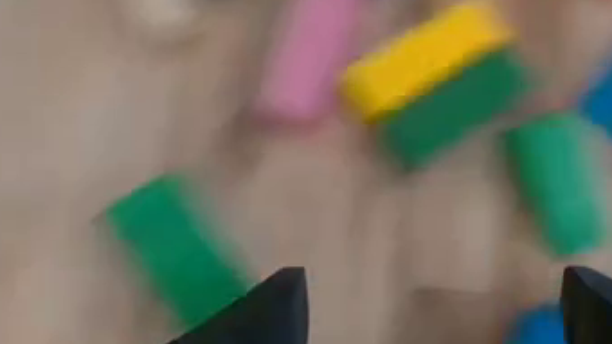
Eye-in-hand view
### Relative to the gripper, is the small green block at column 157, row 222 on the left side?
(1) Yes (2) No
(1) Yes

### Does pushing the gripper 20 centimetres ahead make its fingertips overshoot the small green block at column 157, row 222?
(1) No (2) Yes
(2) Yes

